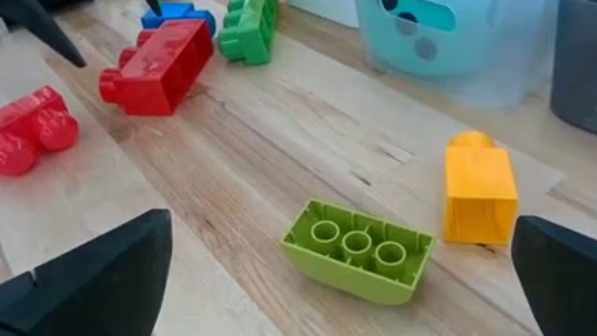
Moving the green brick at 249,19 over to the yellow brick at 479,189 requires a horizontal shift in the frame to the right.
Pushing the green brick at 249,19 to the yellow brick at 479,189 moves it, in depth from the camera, closer
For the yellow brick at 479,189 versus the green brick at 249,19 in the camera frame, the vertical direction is down.
